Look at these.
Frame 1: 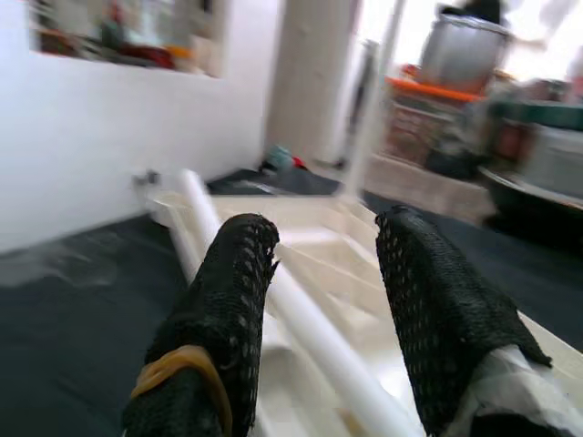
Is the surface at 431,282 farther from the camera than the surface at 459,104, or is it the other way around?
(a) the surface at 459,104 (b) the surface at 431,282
(a)
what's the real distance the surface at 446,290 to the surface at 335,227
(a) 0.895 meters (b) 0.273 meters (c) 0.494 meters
(c)
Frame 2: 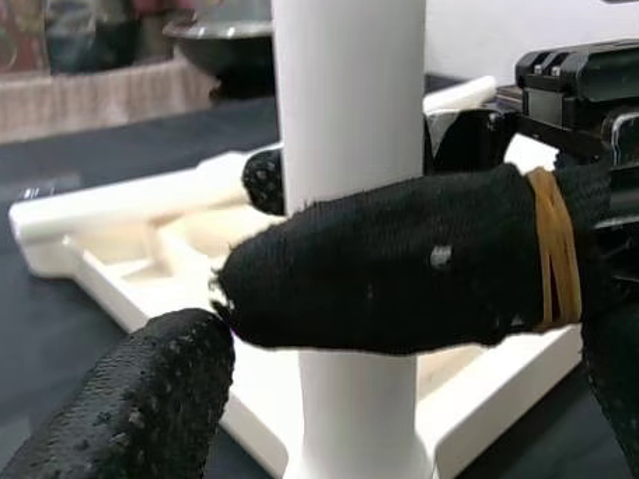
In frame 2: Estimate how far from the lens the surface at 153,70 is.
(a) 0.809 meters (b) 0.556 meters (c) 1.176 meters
(c)
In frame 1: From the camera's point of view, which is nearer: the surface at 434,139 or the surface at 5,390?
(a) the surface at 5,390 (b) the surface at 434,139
(a)
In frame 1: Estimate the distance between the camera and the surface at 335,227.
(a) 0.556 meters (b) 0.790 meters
(a)
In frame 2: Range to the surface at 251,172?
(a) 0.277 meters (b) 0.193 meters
(b)
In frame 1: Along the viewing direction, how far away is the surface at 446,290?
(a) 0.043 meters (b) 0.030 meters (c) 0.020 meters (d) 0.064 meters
(d)
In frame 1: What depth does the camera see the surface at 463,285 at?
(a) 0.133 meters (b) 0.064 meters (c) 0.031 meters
(b)
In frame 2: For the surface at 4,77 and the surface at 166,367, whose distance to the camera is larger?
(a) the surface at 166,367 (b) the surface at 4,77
(b)
